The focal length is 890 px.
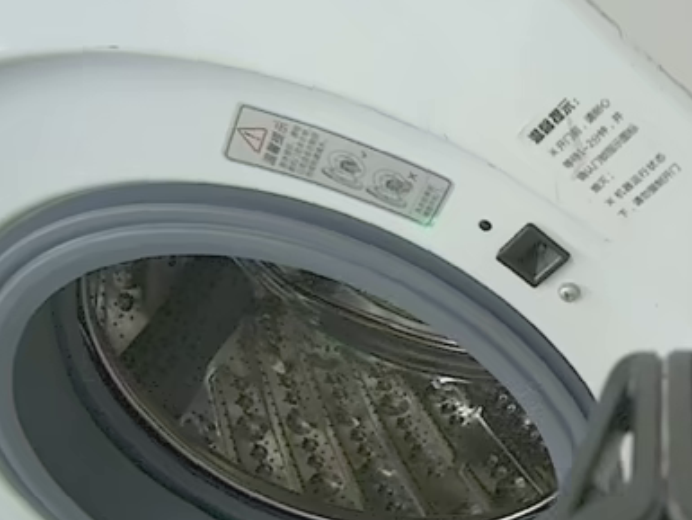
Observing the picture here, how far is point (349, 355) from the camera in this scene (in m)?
0.905

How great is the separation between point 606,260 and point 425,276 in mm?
78

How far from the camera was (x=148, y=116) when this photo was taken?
0.380 m

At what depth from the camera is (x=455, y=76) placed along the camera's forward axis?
30.3cm

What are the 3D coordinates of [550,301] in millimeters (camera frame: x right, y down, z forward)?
(82, 16, 368)

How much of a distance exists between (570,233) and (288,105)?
0.371 feet

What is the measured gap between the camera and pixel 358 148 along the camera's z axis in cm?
35.7

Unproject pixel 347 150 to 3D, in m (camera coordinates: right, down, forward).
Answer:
(0.002, -0.042, 0.359)

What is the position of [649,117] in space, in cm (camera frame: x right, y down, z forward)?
(9.7, -4.9, 28.6)

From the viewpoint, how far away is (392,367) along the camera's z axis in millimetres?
911

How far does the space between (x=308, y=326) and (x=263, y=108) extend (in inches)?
21.45

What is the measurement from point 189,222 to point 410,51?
14.0 centimetres

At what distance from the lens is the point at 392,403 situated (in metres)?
0.869

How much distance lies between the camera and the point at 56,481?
561mm

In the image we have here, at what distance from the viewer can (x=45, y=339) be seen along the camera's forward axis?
54.9cm

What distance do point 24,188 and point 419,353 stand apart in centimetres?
55.6

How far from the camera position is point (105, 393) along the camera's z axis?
614 millimetres
